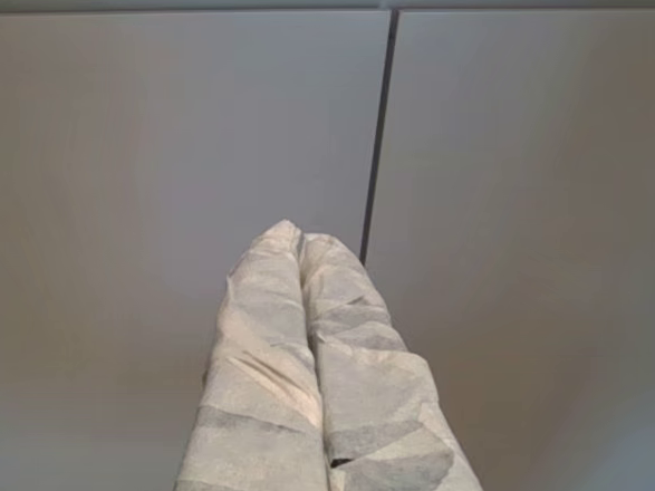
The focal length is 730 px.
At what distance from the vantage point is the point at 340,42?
37.2 cm

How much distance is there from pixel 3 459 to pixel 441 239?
35.2cm

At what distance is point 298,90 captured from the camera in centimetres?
38.1

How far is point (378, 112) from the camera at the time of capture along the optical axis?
1.298ft

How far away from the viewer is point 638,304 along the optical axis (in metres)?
0.504

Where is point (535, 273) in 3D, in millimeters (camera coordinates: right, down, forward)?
(128, 19, 476)

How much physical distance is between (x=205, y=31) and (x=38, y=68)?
85 millimetres

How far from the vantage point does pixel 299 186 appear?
1.359 feet

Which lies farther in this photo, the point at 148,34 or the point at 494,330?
the point at 494,330

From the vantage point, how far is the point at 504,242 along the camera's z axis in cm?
45.9

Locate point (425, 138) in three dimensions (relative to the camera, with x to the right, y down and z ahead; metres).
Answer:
(0.051, -0.057, 0.410)

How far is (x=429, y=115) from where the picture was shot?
1.320ft

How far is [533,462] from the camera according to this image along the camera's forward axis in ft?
1.940

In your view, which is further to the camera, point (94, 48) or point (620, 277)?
point (620, 277)

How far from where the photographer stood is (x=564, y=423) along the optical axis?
0.567 m

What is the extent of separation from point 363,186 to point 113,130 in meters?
0.142

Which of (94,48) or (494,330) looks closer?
(94,48)

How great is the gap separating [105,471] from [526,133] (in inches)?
14.92

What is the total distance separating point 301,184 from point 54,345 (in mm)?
193

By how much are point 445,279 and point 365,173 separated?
0.317ft

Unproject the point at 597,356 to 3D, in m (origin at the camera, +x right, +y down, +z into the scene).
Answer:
(0.185, 0.078, 0.528)
